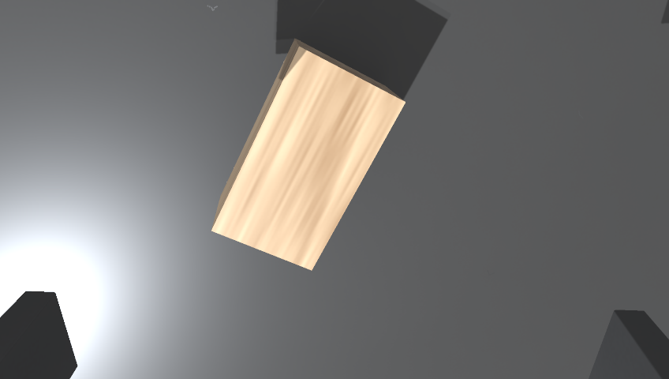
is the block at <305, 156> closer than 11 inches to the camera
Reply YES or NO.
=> YES
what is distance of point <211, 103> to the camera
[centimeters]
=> 15.6 centimeters
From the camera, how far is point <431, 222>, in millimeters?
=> 181 millimeters
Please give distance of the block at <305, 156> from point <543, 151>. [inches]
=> 3.6 inches
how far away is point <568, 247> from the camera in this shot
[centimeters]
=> 19.2 centimeters
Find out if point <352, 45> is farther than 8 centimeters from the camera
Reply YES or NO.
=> YES
